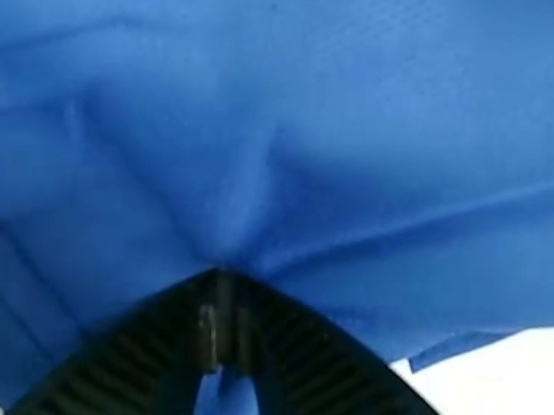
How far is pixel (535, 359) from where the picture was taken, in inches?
Roughly 5.1 inches.
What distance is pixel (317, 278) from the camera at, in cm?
Roughly 13.9 centimetres.
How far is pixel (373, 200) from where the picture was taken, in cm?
Roughly 13.3 centimetres.
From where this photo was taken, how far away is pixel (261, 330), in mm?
Roughly 111 millimetres.
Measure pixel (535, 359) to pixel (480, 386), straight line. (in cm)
Roughly 1.2 centimetres.
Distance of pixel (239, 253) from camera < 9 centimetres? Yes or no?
No.
